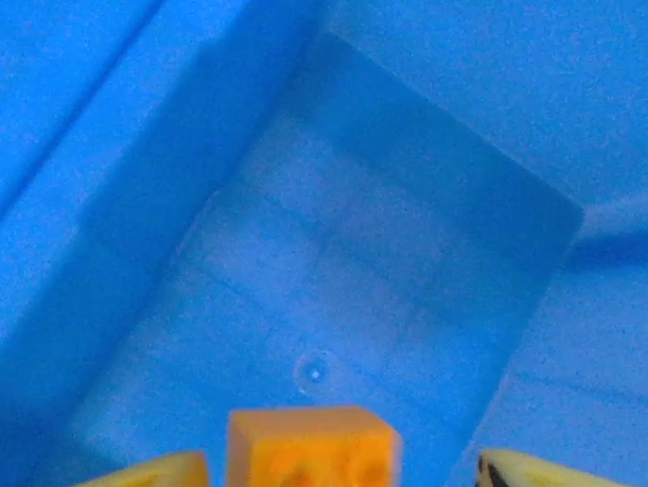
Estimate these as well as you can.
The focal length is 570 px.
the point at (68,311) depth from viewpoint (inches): 4
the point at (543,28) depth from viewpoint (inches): 6
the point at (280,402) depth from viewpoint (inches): 8
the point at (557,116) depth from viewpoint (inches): 7
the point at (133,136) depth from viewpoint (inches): 3
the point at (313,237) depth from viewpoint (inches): 8
